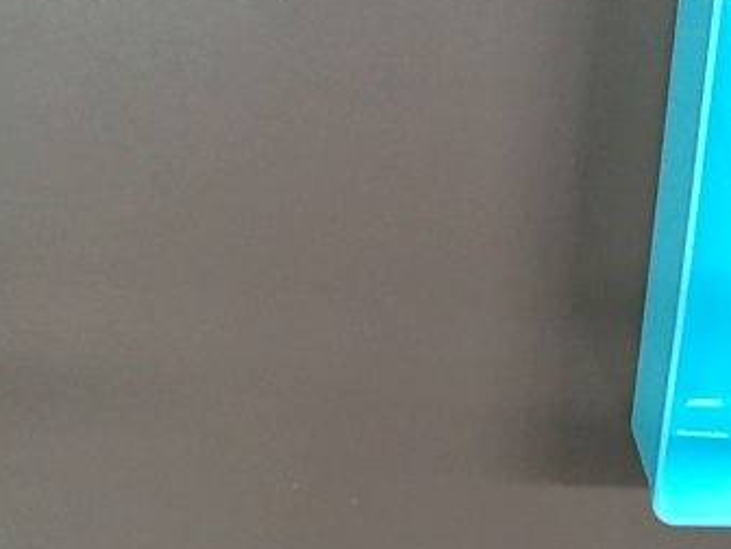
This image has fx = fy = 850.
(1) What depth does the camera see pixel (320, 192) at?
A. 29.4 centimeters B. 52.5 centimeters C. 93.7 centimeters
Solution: B
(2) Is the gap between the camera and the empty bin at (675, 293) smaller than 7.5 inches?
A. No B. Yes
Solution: A
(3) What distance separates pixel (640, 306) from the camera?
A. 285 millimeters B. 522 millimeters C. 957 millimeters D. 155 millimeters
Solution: B
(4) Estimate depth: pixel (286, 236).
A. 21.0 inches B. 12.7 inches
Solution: A
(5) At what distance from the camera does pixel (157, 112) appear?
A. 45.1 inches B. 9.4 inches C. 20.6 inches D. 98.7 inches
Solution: C
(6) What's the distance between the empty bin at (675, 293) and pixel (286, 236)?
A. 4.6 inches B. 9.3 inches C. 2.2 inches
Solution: B
